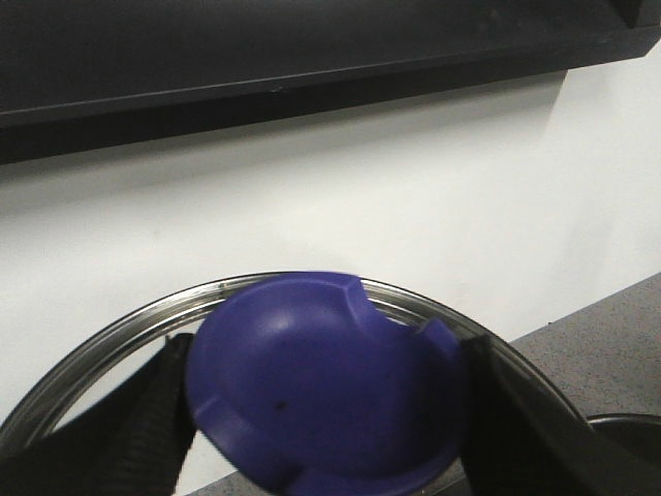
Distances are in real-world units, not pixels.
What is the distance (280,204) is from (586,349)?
1.272ft

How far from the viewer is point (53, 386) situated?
15.2 centimetres

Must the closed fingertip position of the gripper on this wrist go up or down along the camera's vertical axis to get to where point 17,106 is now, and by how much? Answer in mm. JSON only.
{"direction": "up", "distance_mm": 81}

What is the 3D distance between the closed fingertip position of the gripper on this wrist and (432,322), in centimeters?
2.8

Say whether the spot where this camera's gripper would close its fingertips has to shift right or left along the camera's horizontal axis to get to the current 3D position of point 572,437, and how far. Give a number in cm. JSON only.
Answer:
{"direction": "right", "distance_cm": 3.6}

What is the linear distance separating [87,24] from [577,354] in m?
0.528

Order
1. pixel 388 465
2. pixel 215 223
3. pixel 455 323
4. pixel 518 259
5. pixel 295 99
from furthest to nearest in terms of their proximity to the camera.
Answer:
pixel 518 259, pixel 215 223, pixel 295 99, pixel 455 323, pixel 388 465

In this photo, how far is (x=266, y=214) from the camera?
35.2cm

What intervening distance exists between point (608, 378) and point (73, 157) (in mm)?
507

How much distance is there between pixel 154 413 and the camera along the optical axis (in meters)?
0.095

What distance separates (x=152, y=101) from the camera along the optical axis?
0.225m

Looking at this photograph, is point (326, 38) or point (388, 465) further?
point (326, 38)

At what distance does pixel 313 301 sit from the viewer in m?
0.130

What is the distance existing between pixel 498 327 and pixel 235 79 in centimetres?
40.7

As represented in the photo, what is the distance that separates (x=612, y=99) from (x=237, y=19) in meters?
0.401

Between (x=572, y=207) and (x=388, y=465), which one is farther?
(x=572, y=207)

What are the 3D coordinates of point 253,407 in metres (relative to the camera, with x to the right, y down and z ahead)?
(-0.016, 0.038, 0.107)

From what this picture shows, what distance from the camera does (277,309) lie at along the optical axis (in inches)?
5.03

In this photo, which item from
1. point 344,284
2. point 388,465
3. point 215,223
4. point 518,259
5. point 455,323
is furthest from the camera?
point 518,259

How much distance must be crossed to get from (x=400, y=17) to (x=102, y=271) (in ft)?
0.758

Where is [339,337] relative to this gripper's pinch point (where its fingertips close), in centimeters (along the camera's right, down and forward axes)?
(0.2, -0.6, 0.9)

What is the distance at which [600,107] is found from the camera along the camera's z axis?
0.492m

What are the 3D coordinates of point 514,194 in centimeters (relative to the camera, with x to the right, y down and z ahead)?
(17.1, -3.0, 47.5)

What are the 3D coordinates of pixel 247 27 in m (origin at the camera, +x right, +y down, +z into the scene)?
(-0.041, -0.099, 0.253)

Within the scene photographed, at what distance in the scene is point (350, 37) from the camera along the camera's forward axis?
0.911 ft

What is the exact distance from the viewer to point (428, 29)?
0.303 meters

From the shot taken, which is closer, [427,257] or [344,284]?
[344,284]
